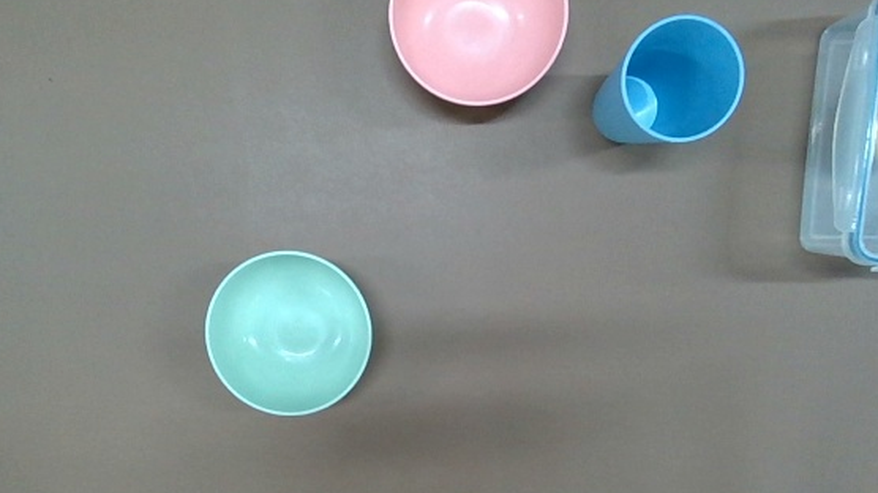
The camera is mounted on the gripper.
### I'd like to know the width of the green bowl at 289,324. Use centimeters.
roughly 13.8 cm

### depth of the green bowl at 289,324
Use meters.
roughly 0.540 m

